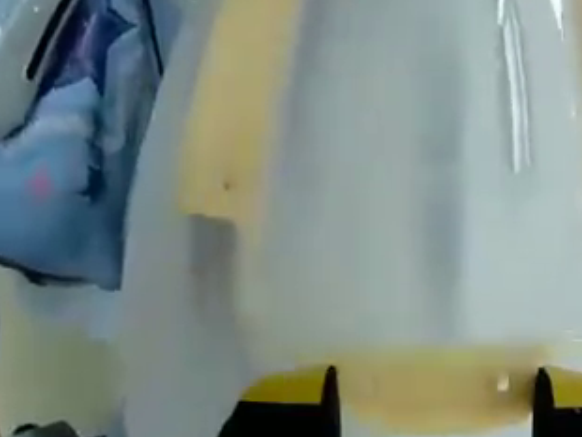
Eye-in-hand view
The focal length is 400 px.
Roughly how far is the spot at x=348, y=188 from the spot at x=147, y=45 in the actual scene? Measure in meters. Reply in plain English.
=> As the crow flies, the spot at x=348, y=188 to the spot at x=147, y=45 is 0.277 m.
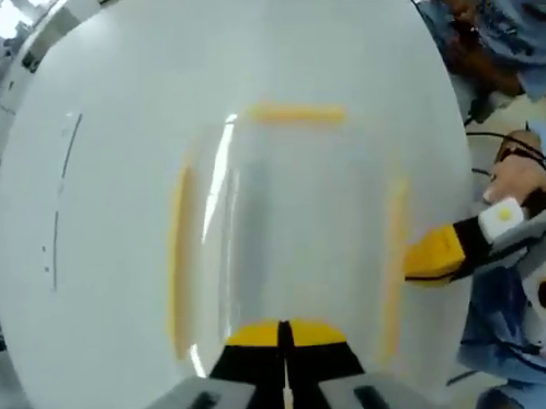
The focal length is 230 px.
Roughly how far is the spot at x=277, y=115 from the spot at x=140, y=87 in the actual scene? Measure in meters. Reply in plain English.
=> As the crow flies, the spot at x=277, y=115 to the spot at x=140, y=87 is 0.205 m.
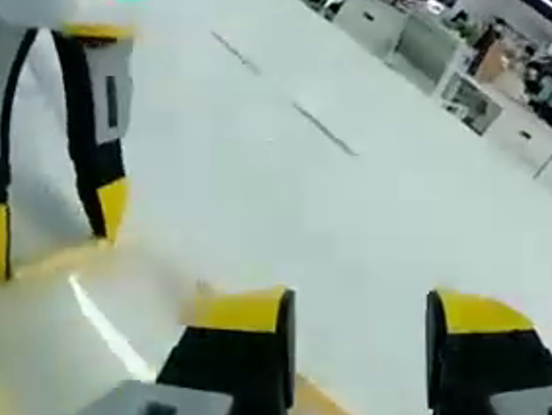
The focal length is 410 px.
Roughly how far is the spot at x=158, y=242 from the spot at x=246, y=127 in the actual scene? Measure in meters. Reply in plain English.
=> As the crow flies, the spot at x=158, y=242 to the spot at x=246, y=127 is 0.195 m.
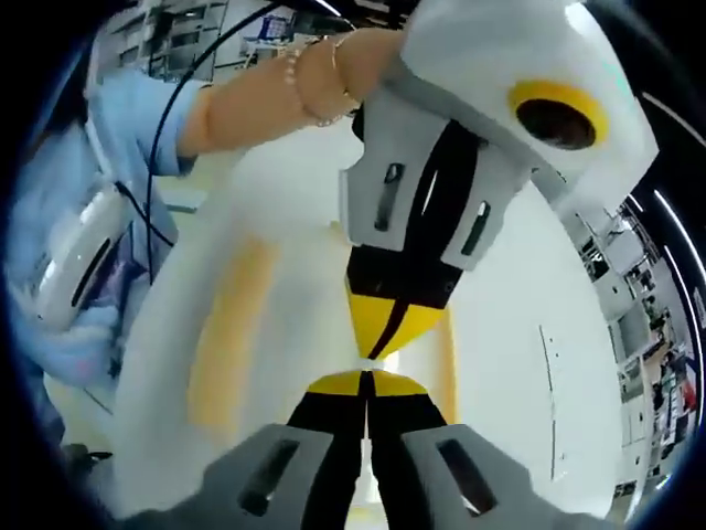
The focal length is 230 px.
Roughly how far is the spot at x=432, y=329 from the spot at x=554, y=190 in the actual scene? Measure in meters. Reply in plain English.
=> As the crow flies, the spot at x=432, y=329 to the spot at x=554, y=190 is 1.671 m.
